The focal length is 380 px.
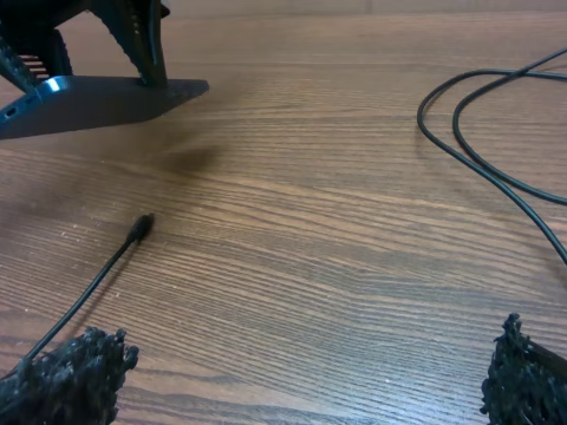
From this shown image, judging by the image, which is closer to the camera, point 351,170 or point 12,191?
point 351,170

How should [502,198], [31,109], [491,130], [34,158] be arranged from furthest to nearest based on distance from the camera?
[34,158]
[491,130]
[502,198]
[31,109]

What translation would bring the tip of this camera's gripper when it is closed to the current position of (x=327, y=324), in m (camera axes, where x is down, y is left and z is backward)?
(0.036, -0.022, -0.145)

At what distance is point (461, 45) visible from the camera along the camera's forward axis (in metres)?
0.447

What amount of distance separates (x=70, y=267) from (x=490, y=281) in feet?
1.021

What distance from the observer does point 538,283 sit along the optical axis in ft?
0.753

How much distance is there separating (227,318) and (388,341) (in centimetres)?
10.4

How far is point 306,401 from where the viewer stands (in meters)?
0.211

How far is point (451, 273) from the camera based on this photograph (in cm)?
24.6

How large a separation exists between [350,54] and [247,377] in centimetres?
40.3

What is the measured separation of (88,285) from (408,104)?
0.331 meters

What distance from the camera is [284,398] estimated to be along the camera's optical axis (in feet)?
0.704

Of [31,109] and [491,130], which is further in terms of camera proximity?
[491,130]

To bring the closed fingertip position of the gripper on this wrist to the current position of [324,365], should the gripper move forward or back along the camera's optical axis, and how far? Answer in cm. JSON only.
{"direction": "forward", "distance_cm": 12.8}

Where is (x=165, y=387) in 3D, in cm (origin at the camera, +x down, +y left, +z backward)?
(10.4, 6.9, -23.3)

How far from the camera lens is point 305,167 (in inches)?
13.58

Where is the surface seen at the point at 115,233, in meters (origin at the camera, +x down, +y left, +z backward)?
(0.017, 0.140, -0.331)

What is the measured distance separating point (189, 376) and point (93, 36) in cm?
66.5

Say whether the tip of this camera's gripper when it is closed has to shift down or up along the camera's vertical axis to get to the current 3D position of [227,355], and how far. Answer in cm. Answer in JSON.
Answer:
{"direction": "down", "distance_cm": 5.4}

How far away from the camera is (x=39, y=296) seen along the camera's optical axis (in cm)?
29.9

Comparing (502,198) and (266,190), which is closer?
(502,198)

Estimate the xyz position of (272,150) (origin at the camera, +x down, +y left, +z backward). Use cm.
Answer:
(-5.9, 1.0, -36.9)

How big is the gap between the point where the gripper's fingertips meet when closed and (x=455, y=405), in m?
0.146

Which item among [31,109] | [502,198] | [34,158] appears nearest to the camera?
[31,109]

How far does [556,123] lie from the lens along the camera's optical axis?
32.5 centimetres

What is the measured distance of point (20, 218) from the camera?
1.209 ft

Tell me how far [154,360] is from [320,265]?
0.124 meters
